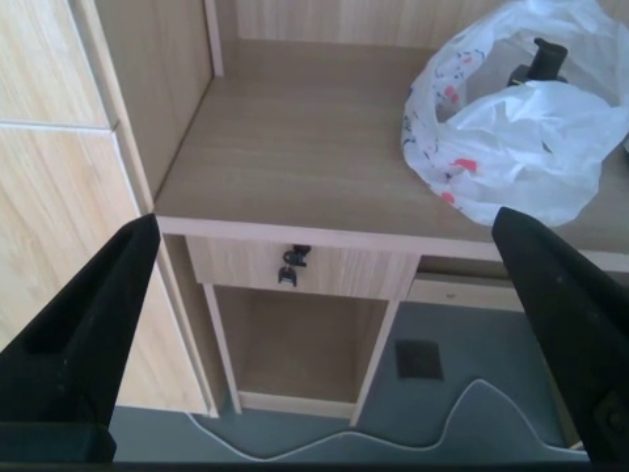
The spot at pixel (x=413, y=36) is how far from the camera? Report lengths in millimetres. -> about 693 millimetres
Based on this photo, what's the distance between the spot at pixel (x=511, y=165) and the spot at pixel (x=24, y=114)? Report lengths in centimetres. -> about 43.8 centimetres
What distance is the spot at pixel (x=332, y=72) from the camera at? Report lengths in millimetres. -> about 646 millimetres
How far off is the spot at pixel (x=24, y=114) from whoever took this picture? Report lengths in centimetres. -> about 36.3 centimetres
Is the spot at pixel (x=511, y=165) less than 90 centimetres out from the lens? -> yep
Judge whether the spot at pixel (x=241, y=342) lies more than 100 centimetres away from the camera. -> nope
